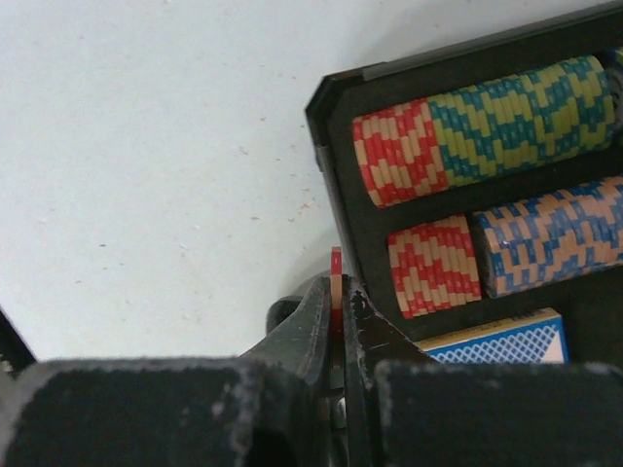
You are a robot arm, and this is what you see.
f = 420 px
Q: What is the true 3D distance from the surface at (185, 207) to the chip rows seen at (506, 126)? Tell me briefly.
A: Around 0.167 metres.
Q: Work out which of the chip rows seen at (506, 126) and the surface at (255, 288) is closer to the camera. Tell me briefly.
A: The chip rows seen at (506, 126) sits closer.
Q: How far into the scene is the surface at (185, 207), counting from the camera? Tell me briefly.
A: It's roughly 0.236 metres from the lens.
